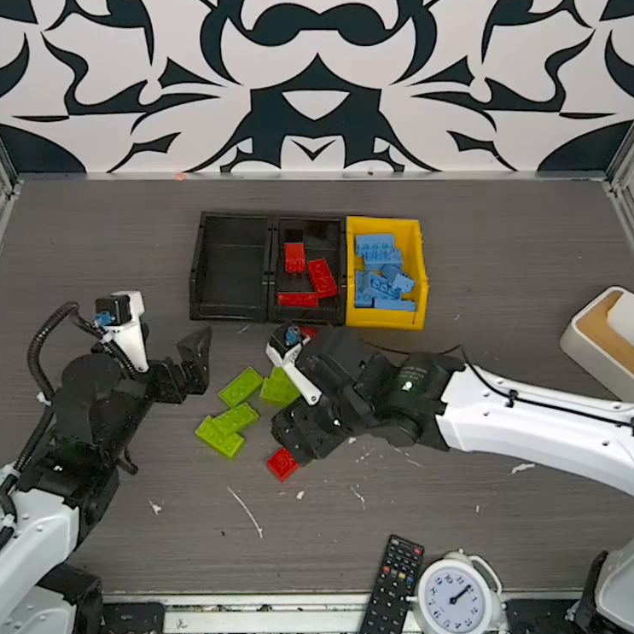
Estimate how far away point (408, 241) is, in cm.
108.4
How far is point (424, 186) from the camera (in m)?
1.272
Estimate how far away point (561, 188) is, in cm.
126.0
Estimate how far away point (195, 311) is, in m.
1.008
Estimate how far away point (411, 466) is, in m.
0.898
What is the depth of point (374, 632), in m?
0.744
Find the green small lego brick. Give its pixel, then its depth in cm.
(244, 384), 95.9 cm
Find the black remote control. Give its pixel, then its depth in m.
(398, 571), 0.792 m
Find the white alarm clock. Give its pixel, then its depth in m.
(457, 601), 0.759 m
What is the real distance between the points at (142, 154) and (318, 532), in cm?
75.3
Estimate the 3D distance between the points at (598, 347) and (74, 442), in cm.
73.8
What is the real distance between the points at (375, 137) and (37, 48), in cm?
61.7
